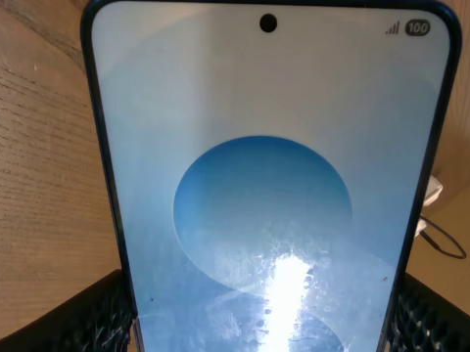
Question: tool tip to the phone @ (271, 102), distance please
(Unit: inches) No need to be exact. Spell it out.
Answer: two inches

